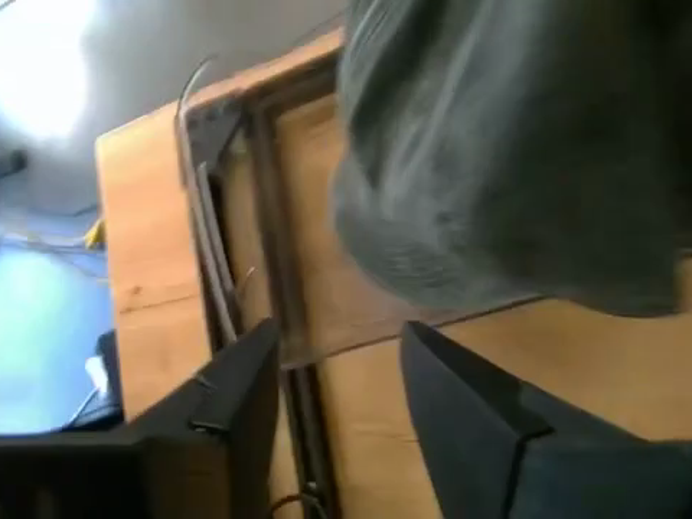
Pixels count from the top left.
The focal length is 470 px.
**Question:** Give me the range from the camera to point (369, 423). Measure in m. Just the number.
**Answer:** 0.309

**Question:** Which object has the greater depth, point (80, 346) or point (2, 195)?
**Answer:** point (2, 195)

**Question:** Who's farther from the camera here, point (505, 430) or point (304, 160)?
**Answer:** point (304, 160)

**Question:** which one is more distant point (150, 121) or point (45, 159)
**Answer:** point (45, 159)

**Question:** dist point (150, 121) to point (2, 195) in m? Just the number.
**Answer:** 1.921

